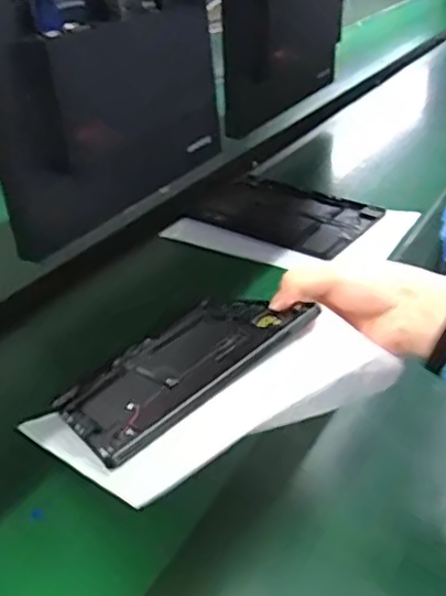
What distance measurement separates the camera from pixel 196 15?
0.837m

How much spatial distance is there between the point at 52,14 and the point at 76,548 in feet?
1.589

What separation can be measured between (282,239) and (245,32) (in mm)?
336

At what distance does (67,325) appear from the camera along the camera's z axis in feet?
2.641

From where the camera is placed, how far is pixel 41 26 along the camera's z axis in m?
0.651

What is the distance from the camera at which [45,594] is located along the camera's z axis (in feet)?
1.681

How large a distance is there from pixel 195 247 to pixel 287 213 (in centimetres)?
14.0

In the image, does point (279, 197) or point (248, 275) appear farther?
point (279, 197)

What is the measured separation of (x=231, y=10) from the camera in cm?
91.6

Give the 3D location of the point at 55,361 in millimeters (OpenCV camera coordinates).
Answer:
(-183, 67, 779)

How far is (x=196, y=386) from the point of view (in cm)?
45.3

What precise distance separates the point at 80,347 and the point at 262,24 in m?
0.539

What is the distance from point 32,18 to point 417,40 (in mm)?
1305

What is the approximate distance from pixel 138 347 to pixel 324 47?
690mm

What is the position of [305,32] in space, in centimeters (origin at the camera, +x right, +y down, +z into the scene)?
(13.1, -42.5, 102.2)

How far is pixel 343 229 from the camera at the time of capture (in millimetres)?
845

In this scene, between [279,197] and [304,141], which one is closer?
[279,197]

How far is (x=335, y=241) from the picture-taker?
0.816 m

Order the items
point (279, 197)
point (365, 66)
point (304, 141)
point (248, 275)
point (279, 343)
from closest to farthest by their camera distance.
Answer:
point (279, 343) → point (248, 275) → point (279, 197) → point (304, 141) → point (365, 66)

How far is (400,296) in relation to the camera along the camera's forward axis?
43.4 cm

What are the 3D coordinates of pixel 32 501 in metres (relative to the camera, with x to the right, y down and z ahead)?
(-0.140, 0.149, 0.541)

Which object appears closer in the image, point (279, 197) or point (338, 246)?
point (338, 246)

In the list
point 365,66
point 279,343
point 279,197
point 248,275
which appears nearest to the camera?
point 279,343
